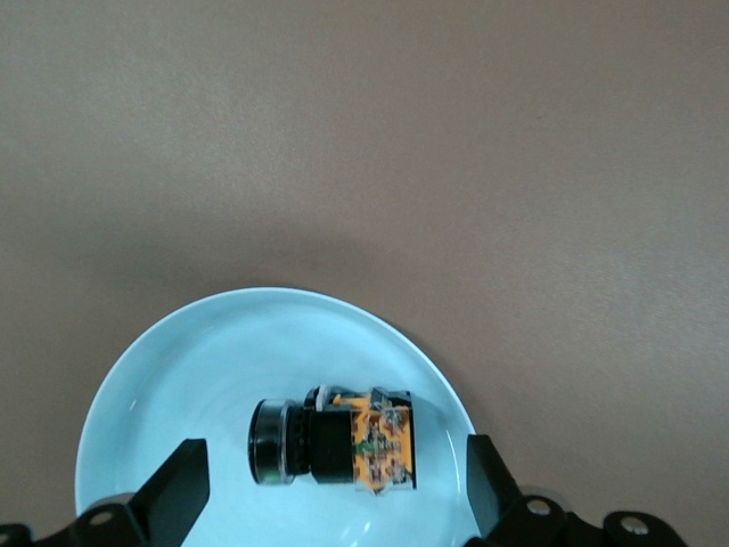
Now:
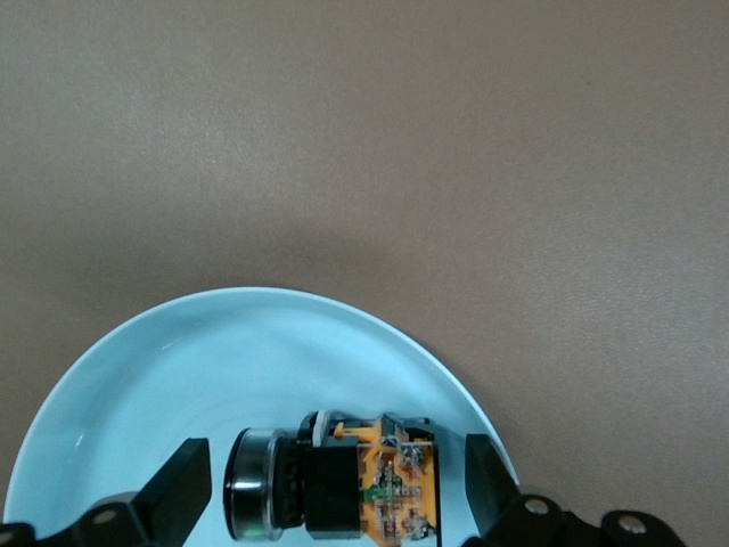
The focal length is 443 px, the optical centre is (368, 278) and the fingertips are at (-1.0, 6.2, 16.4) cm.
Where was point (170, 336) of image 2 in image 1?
[201, 327]
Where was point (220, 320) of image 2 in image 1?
[240, 314]
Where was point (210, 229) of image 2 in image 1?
[231, 239]
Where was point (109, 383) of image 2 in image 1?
[154, 364]
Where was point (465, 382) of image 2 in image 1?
[439, 363]
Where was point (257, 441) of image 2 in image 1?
[273, 409]
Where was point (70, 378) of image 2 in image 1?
[122, 362]
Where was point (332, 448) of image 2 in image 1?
[331, 413]
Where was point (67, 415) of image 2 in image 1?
[122, 389]
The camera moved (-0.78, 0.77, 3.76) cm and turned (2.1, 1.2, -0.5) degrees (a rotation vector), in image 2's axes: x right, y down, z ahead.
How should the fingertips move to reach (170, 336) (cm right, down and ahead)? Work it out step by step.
In image 1: (201, 327)
Lens distortion: small
Without the rotation = (201, 327) rotated by (-2.1, -1.2, 0.5) degrees = (189, 342)
Shift in x = 189 − 170 = 19 px
Pixels from centre = 189 − 368 = -179 px
Depth = (focal length × move right − pixels from centre × move ahead) ÷ shift = (443 × (-0.78) − (-179) × 3.76) ÷ 19 = (-345.54 − (-673.04)) ÷ 19 = 327.5 ÷ 19 = 17.2 cm
Right of the camera = (x − centre x) × depth ÷ focal length = (170 − 368) × 17.2 ÷ 443 = -7.7 cm
Down from the camera = (y − centre y) × depth ÷ focal length = (336 − 278) × 17.2 ÷ 443 = 2.3 cm
Offset = (right, down, depth) − fingertips = (-7.7, 2.3, 17.2) − (-1.0, 6.2, 16.4) = (-6.7, -3.9, 0.8) cm
Between the fingers? no
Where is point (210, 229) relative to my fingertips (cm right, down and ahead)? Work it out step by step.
In image 1: (231, 239)
Lens distortion: small
Without the rotation = (231, 239) rotated by (-2.1, -1.2, 0.5) degrees = (221, 254)
Shift in y = 254 − 229 = 25 px
Pixels from centre = 254 − 278 = -24 px
Depth = (focal length × move down − pixels from centre × move ahead) ÷ shift = (443 × 0.77 − (-24) × 3.76) ÷ 25 = (341.11 − (-90.24)) ÷ 25 = 431.35 ÷ 25 = 17.3 cm
Right of the camera = (x − centre x) × depth ÷ focal length = (210 − 368) × 17.3 ÷ 443 = -6.2 cm
Down from the camera = (y − centre y) × depth ÷ focal length = (229 − 278) × 17.3 ÷ 443 = -1.9 cm
Offset = (right, down, depth) − fingertips = (-6.2, -1.9, 17.3) − (-1.0, 6.2, 16.4) = (-5.2, -8.1, 0.9) cm
Between the fingers? no
